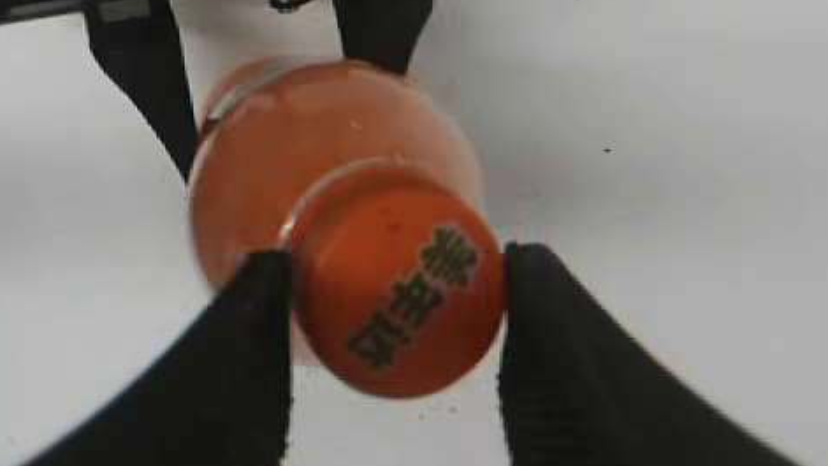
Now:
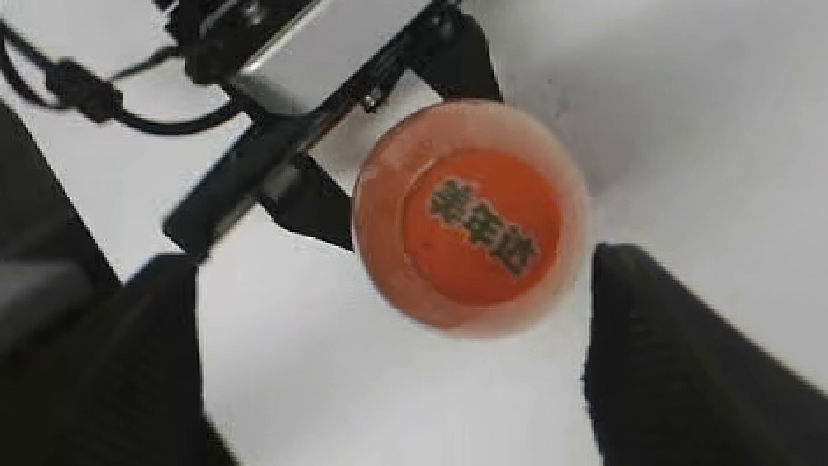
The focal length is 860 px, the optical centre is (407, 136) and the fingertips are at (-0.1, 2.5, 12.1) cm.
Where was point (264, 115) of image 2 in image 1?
out of view
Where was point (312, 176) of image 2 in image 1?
[162, 28]
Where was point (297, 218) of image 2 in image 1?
[120, 63]
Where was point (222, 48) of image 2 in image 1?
out of view
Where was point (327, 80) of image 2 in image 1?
out of view
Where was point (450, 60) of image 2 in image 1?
[377, 6]
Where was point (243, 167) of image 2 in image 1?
out of view
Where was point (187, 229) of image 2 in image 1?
out of view
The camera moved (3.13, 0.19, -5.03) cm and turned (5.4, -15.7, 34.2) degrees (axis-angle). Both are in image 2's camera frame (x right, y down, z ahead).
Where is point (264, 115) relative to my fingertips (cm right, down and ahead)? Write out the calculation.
Match in image 1: out of view, so can't triangulate
Depth by eye ≈ 30.0 cm
Right of the camera = (x − centre x) × depth ÷ focal length = (264 − 407) × 30.0 ÷ 860 = -5.0 cm
Down from the camera = (y − centre y) × depth ÷ focal length = (115 − 136) × 30.0 ÷ 860 = -0.7 cm
From the fingertips = (right, down, depth) − fingertips = (-5.0, -0.7, 30.0) − (-0.1, 2.5, 12.1) = (-4.9, -3.2, 17.9) cm
Between the fingers? no
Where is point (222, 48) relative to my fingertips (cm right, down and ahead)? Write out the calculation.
Match in image 1: out of view, so can't triangulate
Depth by eye ≈ 23.4 cm
Right of the camera = (x − centre x) × depth ÷ focal length = (222 − 407) × 23.4 ÷ 860 = -5.0 cm
Down from the camera = (y − centre y) × depth ÷ focal length = (48 − 136) × 23.4 ÷ 860 = -2.4 cm
From the fingertips = (right, down, depth) − fingertips = (-5.0, -2.4, 23.4) − (-0.1, 2.5, 12.1) = (-4.9, -4.9, 11.3) cm
Between the fingers? no
